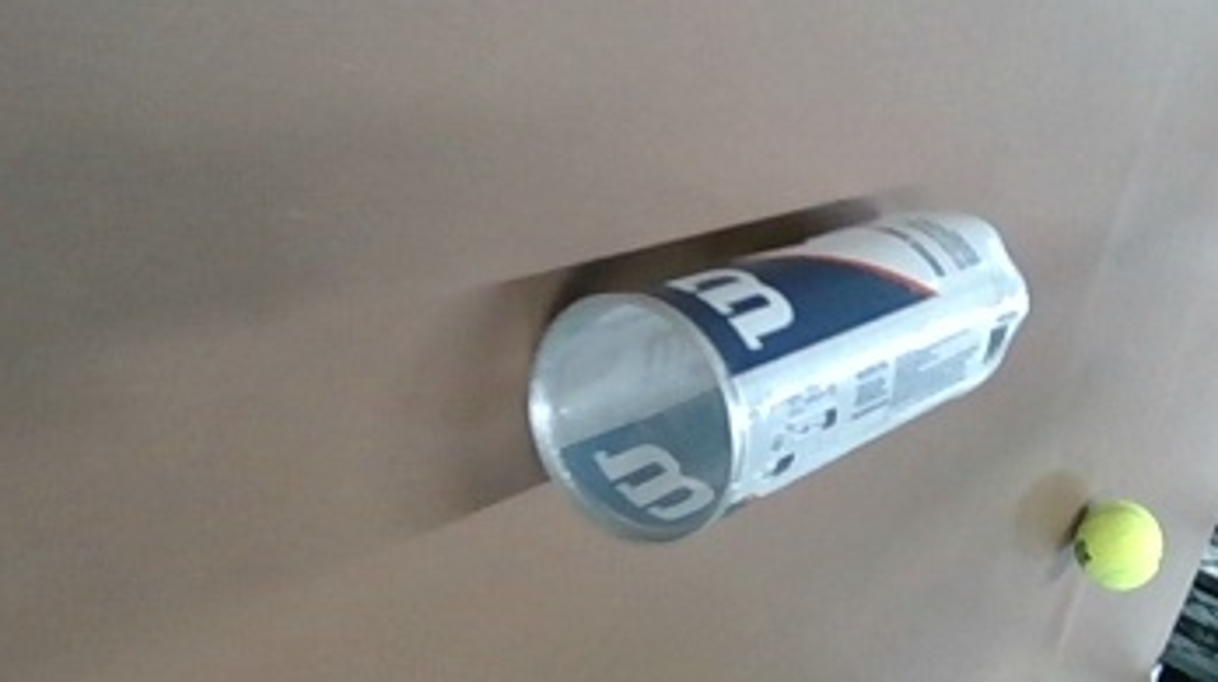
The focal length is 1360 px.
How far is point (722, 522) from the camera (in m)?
0.55
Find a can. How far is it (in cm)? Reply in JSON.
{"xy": [694, 396], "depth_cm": 39.6}
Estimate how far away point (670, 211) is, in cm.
43.3
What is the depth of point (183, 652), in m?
0.34
